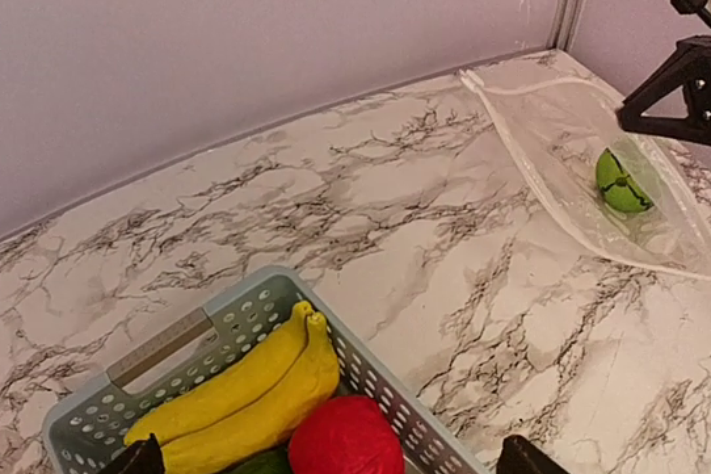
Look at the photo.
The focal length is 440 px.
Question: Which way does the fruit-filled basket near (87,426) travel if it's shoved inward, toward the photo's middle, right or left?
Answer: right

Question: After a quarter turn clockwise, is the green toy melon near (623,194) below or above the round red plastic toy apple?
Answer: below

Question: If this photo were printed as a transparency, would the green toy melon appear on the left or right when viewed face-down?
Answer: left

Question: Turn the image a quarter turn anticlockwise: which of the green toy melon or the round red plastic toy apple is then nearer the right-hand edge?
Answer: the round red plastic toy apple

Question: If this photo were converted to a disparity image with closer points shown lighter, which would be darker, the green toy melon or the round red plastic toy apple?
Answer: the green toy melon

